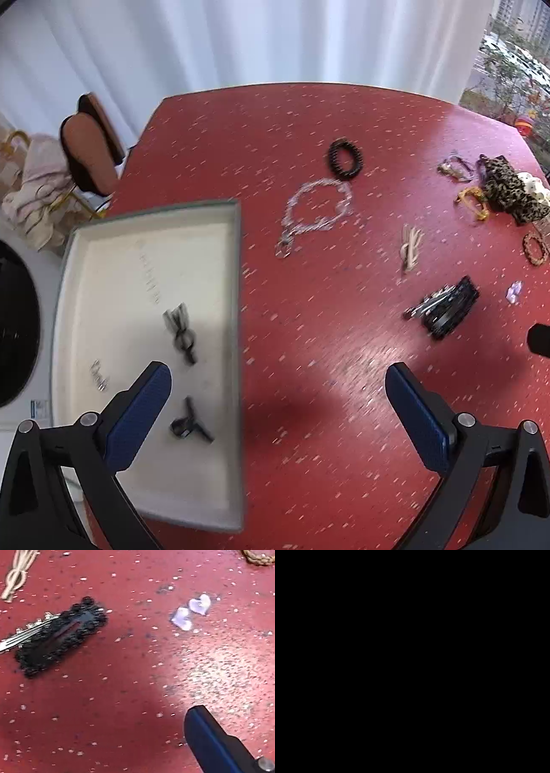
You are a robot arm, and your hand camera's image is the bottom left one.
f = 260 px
<question>Tell me the distance between the camera and the silver toothed clip at (x=22, y=635). In cm, please. Just the number.</question>
<answer>19.8</answer>
<question>depth of pixel (x=27, y=758)
In cm, please. Just the number.</question>
<answer>20.1</answer>
<question>What's the depth to the red speckled table at (x=122, y=769) (cm)? Just the number.</question>
<answer>19.6</answer>
<question>distance the red speckled table at (x=122, y=769) and the silver toothed clip at (x=22, y=635)
In cm, please. Just the number.</question>
<answer>13.6</answer>
<question>Pixel (x=56, y=552): less than 10 centimetres from camera? (yes/no)</question>
<answer>No.</answer>
